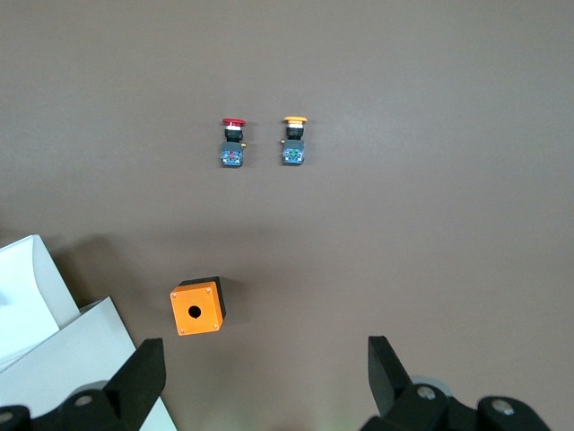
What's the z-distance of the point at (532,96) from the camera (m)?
0.586
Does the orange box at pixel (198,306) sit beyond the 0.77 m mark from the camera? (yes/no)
no
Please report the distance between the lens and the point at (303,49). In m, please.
0.582
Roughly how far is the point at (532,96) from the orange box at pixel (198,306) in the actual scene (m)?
0.668
